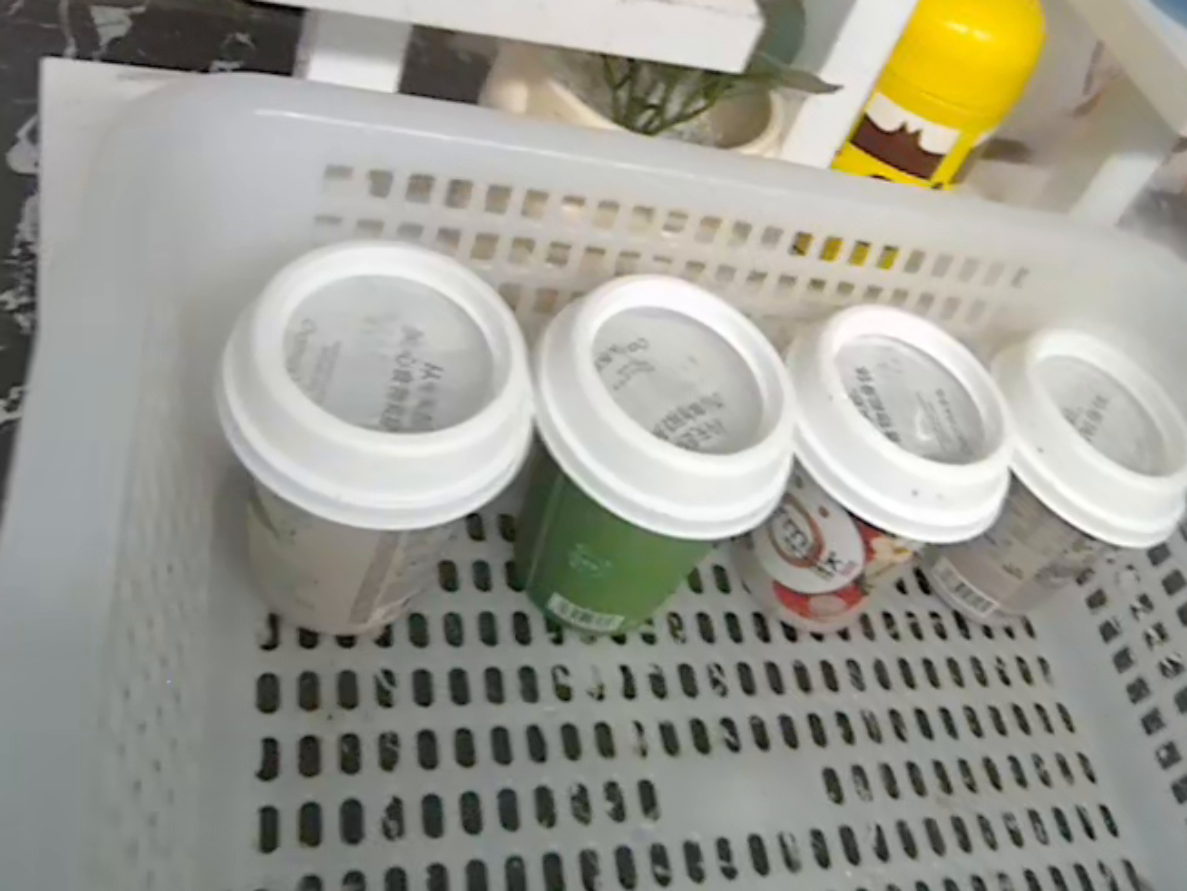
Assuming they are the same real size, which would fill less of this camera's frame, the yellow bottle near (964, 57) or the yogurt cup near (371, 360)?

The yellow bottle.

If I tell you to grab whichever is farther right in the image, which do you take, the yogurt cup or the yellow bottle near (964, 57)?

The yellow bottle.

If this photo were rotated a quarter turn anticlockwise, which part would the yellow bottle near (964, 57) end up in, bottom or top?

Top.

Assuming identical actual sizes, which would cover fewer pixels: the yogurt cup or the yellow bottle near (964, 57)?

The yellow bottle.

